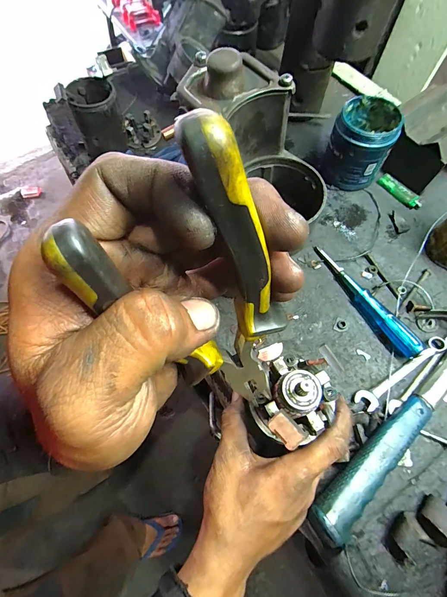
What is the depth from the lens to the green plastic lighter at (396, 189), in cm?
49.2
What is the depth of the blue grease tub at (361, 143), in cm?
47.4
